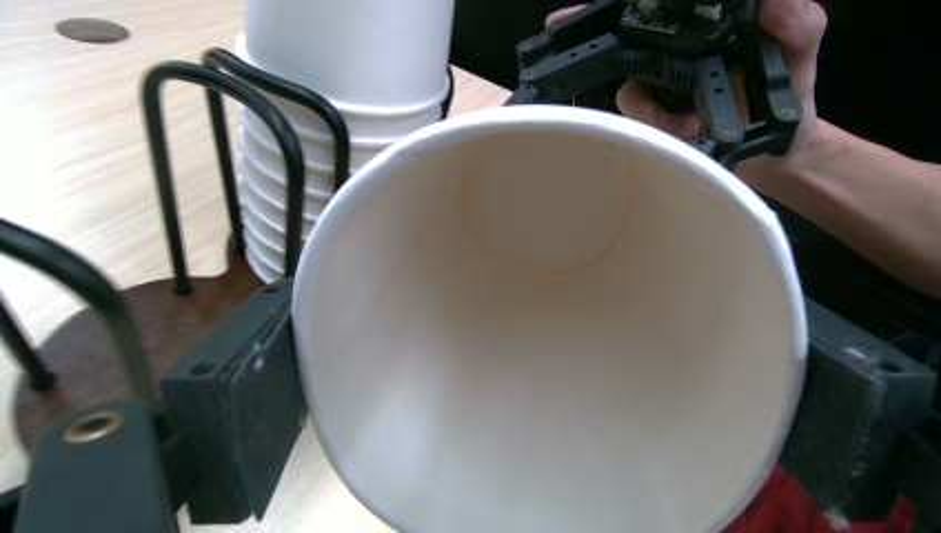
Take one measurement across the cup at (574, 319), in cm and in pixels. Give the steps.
Actual size ≈ 7.4 cm
Edges: (294, 319), (802, 319)
Size in pixels = 802 - 294 = 508 px
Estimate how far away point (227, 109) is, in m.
0.375
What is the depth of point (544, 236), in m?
0.129
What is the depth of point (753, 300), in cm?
7.2
